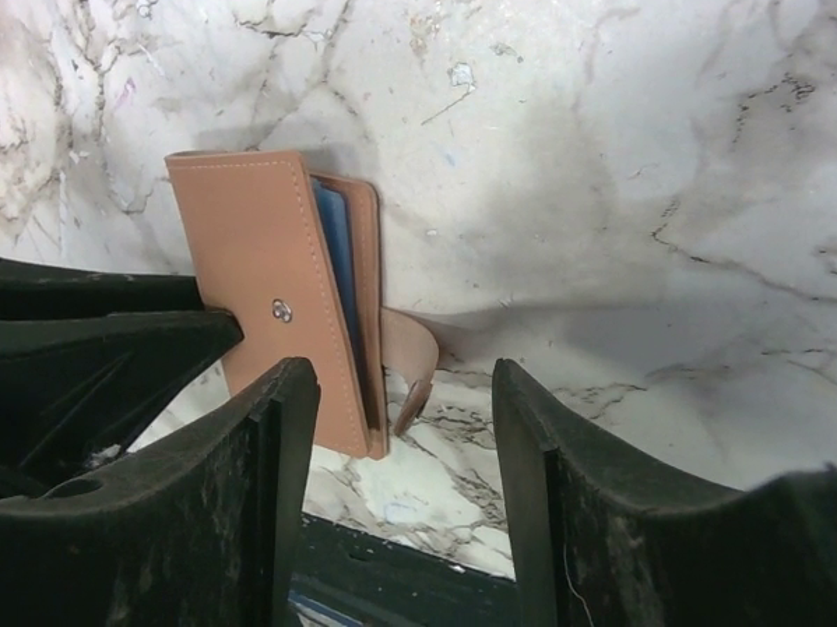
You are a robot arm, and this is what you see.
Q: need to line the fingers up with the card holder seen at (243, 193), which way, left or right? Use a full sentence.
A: Relative to the gripper, the card holder seen at (243, 193) is on the left.
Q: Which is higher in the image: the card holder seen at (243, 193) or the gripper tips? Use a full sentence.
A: The card holder seen at (243, 193) is higher in the image.
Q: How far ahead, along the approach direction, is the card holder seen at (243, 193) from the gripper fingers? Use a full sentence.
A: Measured along the approach axis, the fingertips are short of the card holder seen at (243, 193) by 62 millimetres.
